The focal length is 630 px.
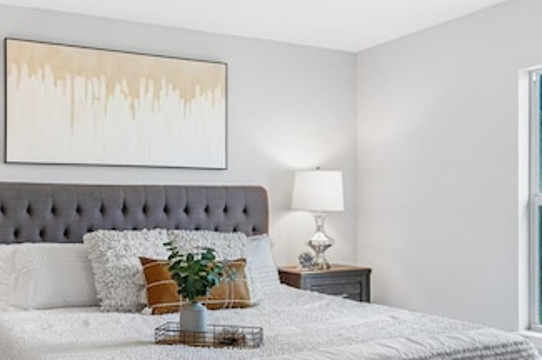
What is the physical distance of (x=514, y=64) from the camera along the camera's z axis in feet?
13.2

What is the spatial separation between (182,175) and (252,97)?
837 millimetres

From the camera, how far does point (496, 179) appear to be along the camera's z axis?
4127 mm

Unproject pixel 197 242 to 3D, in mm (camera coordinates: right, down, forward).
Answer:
(-419, 356, 3509)

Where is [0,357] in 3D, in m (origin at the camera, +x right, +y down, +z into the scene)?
(-1.13, 0.74, 2.48)

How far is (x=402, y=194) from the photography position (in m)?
4.82

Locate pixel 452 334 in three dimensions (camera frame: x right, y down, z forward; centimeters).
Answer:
(72, 62, 254)

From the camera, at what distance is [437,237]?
451 cm

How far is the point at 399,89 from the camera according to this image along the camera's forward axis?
16.0ft

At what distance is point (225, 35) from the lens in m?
4.61

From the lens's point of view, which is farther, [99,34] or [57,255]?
[99,34]

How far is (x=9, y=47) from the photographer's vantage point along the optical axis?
12.3 feet

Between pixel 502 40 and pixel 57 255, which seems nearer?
pixel 57 255

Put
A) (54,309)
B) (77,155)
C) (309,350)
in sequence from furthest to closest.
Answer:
(77,155)
(54,309)
(309,350)

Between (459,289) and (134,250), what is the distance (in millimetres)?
2288

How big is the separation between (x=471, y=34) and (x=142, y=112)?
2229mm

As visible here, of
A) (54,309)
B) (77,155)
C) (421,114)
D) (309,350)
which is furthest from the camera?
(421,114)

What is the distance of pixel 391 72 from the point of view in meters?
4.95

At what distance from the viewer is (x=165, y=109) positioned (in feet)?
14.0

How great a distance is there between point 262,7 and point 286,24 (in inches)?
16.4

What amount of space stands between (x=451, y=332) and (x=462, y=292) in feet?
6.02

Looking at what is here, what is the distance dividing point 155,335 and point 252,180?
238cm
